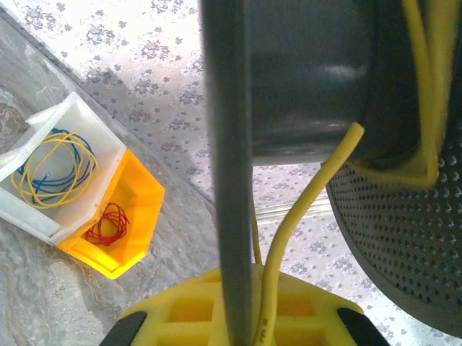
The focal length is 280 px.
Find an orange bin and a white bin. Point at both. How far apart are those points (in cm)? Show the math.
Orange bin: at (133, 189), depth ≈ 55.8 cm
White bin: at (50, 225), depth ≈ 37.2 cm
Offset across the image ≈ 5.8 cm
Depth offset = 55.8 - 37.2 = 18.6 cm
Straight-line distance = √(offset across the image² + depth offset²) = √(5.8² + 18.6²) = 19.5 cm
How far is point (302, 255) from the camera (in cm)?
88.2
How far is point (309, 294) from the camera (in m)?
0.070
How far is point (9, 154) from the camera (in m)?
0.350
